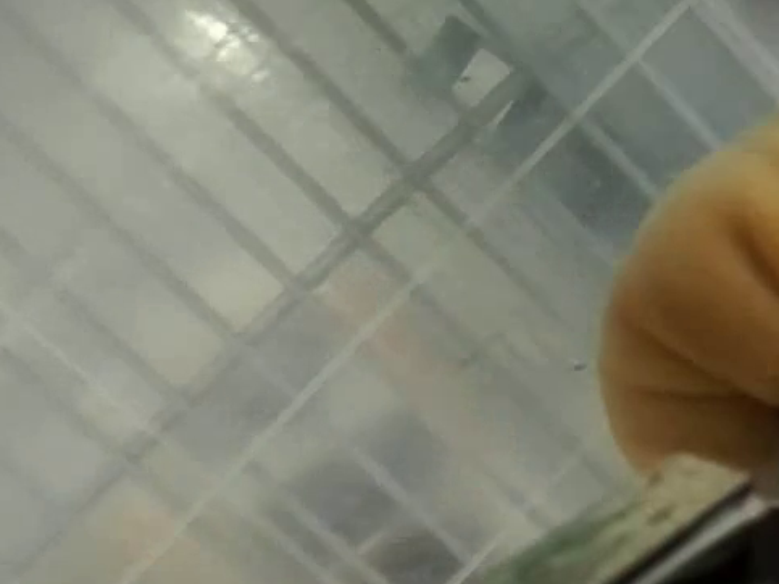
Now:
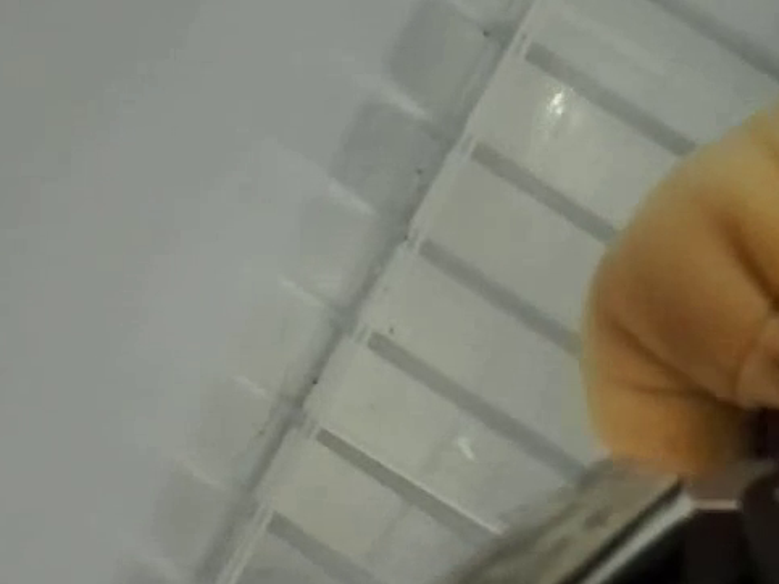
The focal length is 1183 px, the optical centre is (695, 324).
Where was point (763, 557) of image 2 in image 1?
on the gripper
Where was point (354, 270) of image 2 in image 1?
out of view
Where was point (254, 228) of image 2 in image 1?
out of view
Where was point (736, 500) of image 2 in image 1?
on the gripper
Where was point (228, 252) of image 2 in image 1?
out of view
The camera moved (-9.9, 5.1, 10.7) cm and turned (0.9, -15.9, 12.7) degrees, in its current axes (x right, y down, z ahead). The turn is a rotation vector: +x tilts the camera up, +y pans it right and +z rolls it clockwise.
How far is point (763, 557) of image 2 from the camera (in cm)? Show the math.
Match in image 1: it moves with the camera, so can't triangulate
Estimated depth ≈ 11.2 cm
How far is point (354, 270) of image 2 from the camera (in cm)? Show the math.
Match in image 1: out of view, so can't triangulate
Estimated depth ≈ 21.3 cm
